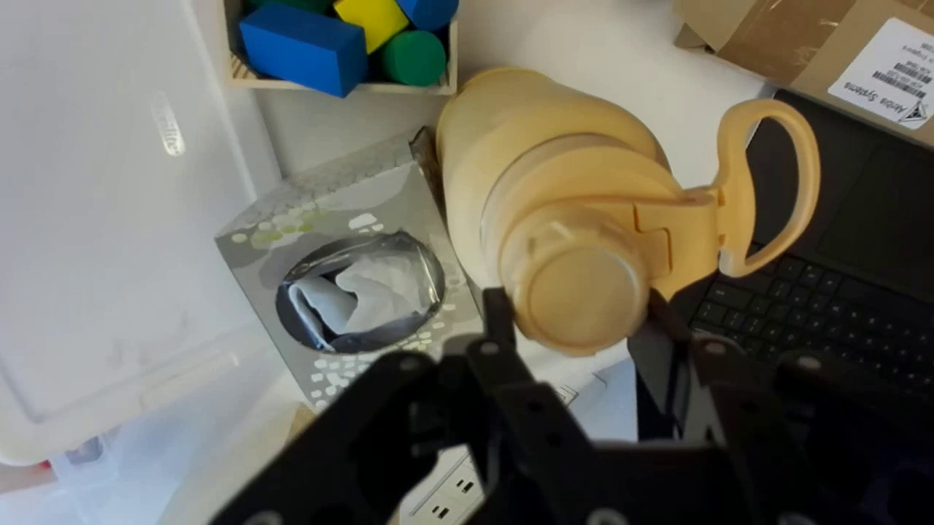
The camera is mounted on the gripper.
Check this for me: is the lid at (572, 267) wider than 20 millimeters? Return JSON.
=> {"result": true}
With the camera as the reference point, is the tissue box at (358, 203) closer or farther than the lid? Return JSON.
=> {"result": "farther"}
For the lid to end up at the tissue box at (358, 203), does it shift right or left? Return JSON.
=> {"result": "left"}
